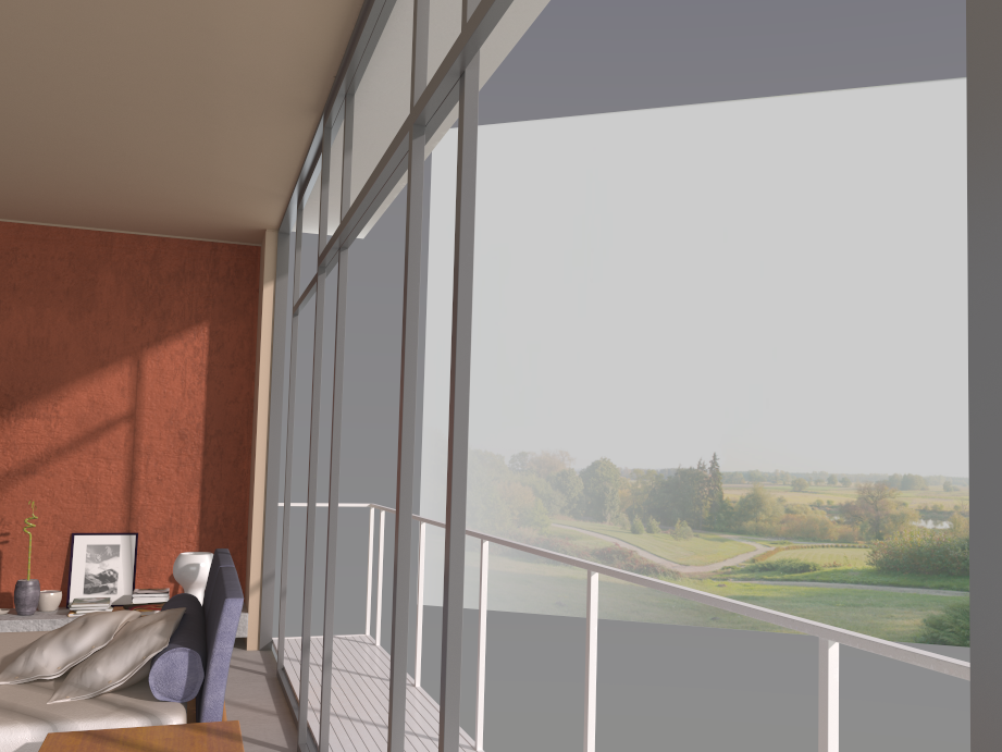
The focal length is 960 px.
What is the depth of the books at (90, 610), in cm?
698.9
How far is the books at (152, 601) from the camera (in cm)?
709.8
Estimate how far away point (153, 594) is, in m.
7.095
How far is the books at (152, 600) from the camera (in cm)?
710.0
